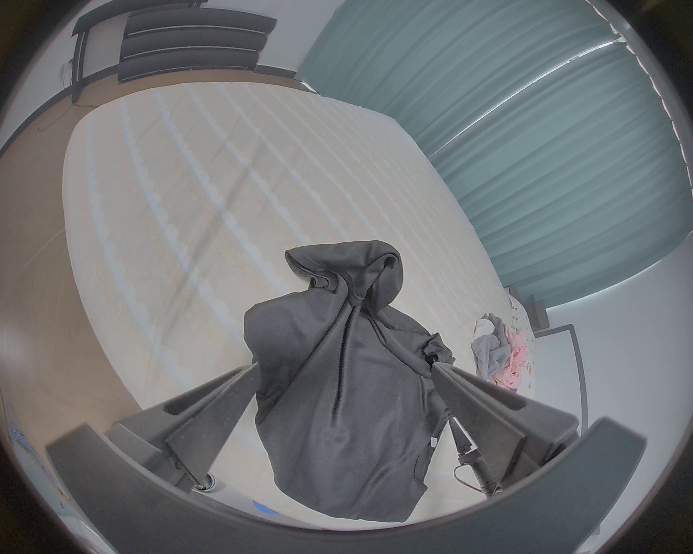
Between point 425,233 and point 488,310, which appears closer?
point 425,233

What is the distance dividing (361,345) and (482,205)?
152.1 centimetres

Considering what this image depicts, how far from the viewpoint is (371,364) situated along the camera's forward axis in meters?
0.267

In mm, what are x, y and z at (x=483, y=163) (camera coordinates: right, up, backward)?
(992, 807, -1019)

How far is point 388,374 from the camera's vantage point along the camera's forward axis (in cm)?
28.0

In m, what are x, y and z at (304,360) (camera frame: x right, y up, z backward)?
(-0.047, -0.096, -0.201)

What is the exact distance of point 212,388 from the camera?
5.9 centimetres

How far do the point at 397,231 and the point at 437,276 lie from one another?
0.575 feet

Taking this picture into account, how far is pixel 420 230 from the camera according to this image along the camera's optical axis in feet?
1.701

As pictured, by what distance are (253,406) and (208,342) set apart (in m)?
0.085

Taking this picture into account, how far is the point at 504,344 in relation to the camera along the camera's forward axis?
0.472 meters

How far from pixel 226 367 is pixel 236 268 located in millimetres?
115

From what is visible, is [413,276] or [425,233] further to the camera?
[425,233]

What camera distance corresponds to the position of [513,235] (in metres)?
1.141

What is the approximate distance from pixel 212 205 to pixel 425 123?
1.561 metres

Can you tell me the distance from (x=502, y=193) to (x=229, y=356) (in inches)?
66.72

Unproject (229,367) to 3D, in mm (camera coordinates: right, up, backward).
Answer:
(-124, -98, -169)

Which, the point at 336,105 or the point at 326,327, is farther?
the point at 336,105

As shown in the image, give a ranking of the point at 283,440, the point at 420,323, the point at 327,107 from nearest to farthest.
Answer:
1. the point at 283,440
2. the point at 420,323
3. the point at 327,107

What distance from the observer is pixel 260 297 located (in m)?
0.215

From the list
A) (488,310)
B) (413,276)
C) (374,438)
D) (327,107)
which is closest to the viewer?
(374,438)

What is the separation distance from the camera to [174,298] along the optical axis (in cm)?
15.6

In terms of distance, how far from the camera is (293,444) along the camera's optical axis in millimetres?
161
